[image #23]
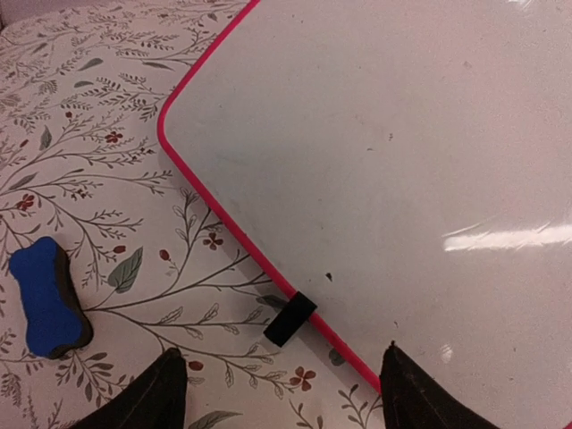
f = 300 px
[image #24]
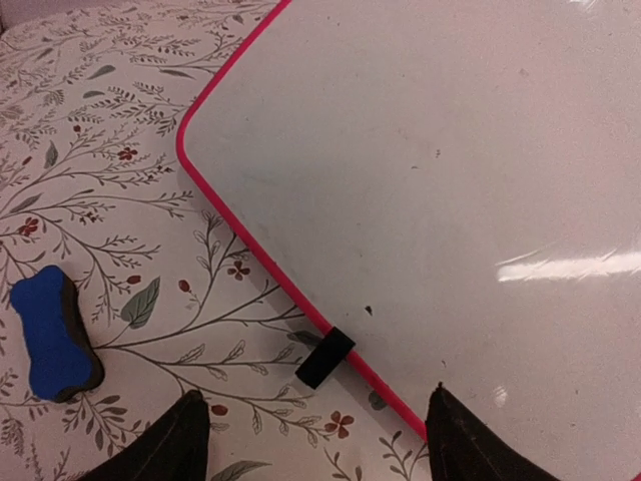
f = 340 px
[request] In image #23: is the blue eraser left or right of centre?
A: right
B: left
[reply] B
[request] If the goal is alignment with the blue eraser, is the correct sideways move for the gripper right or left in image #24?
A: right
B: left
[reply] B
